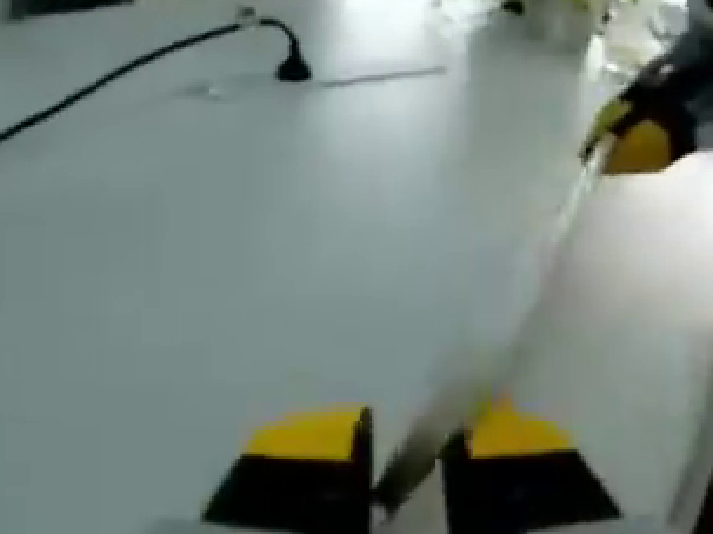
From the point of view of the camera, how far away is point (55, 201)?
261 mm

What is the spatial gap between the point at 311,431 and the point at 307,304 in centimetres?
12.1

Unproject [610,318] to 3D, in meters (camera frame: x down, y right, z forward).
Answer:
(0.030, 0.127, 0.226)

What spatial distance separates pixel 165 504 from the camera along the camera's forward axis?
138 millimetres

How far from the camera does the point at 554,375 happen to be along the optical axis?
19.6cm

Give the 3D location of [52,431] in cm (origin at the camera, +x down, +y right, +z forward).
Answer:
(6.4, -11.1, 14.8)

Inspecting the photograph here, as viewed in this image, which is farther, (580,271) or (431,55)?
(431,55)

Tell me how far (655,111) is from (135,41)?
2.036 ft

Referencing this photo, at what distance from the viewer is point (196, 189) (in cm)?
28.9

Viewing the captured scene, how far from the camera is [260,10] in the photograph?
78.8 centimetres

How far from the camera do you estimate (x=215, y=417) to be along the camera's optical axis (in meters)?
0.168

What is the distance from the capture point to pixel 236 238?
25.4cm

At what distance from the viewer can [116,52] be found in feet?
1.714

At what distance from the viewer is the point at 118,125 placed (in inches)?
13.89

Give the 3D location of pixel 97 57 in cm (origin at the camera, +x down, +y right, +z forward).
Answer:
(-23.9, -32.5, 50.4)

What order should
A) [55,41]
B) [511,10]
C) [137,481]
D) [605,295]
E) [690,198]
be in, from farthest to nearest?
1. [511,10]
2. [55,41]
3. [690,198]
4. [605,295]
5. [137,481]

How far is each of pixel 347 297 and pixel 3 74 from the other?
52.6 centimetres

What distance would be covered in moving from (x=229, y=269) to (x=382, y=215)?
0.321 feet

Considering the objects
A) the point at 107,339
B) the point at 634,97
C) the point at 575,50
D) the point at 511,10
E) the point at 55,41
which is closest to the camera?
the point at 107,339

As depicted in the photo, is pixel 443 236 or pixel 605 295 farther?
pixel 443 236

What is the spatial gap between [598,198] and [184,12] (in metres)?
0.762

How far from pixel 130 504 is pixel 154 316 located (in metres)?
0.089

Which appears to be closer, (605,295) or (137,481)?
(137,481)
